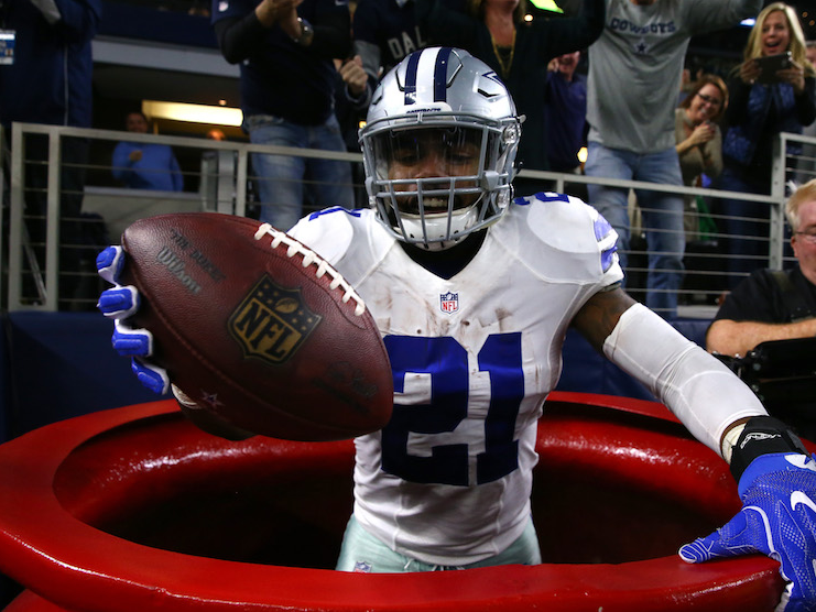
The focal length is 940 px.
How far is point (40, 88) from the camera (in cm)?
239.8
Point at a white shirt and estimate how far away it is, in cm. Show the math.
Position in the image: (465, 369)
Edges: (422, 560), (514, 200)
Apparent span = sqrt((514 - 422)^2 + (560 - 200)^2) = 372 px
Actual span: about 49.6 cm
Depth = focal length * actual span / apparent span = 940 * 49.6 / 372 = 125.3 cm
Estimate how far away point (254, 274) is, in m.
0.97
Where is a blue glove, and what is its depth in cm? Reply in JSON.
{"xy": [791, 531], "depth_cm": 91.2}
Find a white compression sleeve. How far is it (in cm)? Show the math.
Position in the image: (681, 374)
Edges: (618, 324), (736, 419)
Apparent span = sqrt((736 - 618)^2 + (419 - 324)^2) = 151 px
Actual span: about 18.9 cm
Depth = focal length * actual span / apparent span = 940 * 18.9 / 151 = 117.7 cm
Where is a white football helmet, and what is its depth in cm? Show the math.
Position in the image: (441, 146)
Edges: (432, 248), (449, 47)
Apparent span = sqrt((449 - 432)^2 + (248 - 47)^2) = 202 px
Actual span: about 27.2 cm
Depth = focal length * actual span / apparent span = 940 * 27.2 / 202 = 126.6 cm
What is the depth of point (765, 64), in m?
2.70
